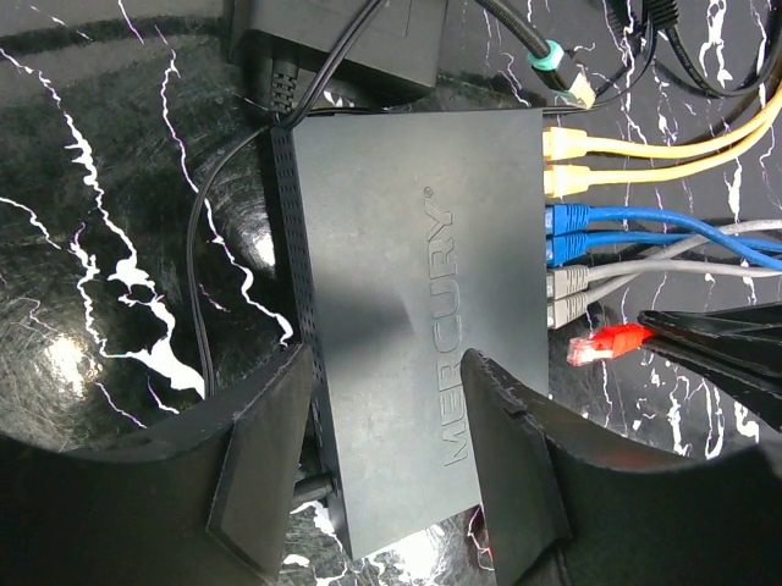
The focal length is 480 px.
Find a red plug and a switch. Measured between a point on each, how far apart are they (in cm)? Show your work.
Red plug: pixel (607, 343), depth ≈ 22.1 cm
Switch: pixel (403, 269), depth ≈ 16.5 cm
Difference across the image ≈ 10.1 cm
Depth difference = 22.1 - 16.5 = 5.6 cm
Total distance = √(difference across the image² + depth difference²) = √(10.1² + 5.6²) = 11.5 cm
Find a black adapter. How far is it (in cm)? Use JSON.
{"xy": [336, 37], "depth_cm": 13.0}
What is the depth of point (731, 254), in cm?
30.2
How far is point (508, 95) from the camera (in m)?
0.203
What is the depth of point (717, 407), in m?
0.327
